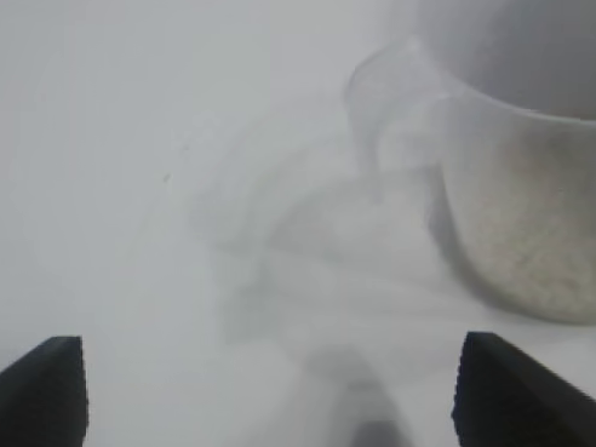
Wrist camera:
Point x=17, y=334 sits 21.3 centimetres from the camera.
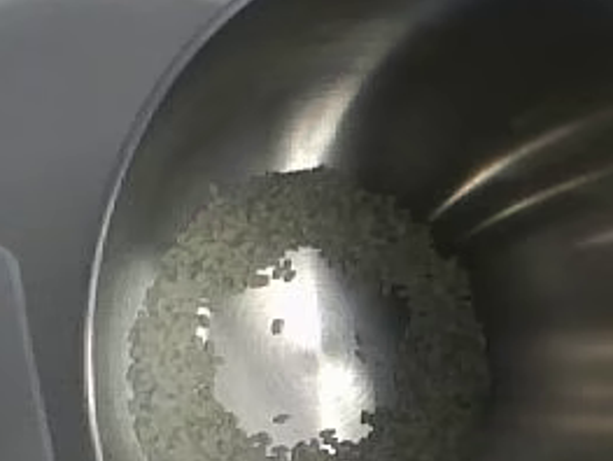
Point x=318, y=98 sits 35.2 centimetres from the camera.
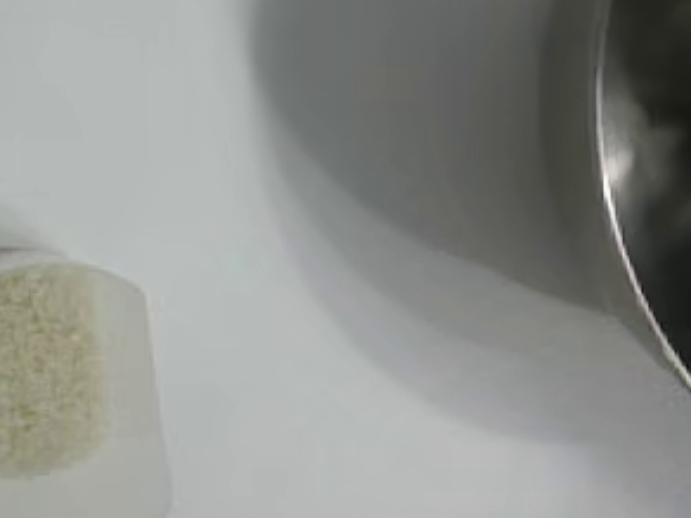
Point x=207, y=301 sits 35.0 centimetres from the camera.
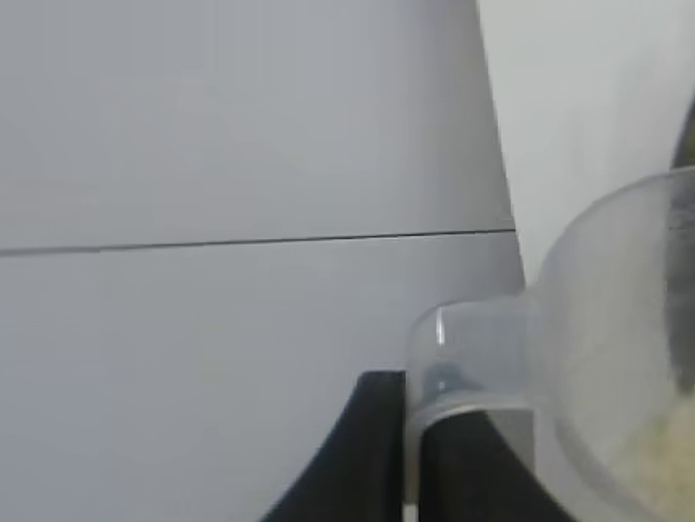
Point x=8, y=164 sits 48.0 centimetres from the camera.
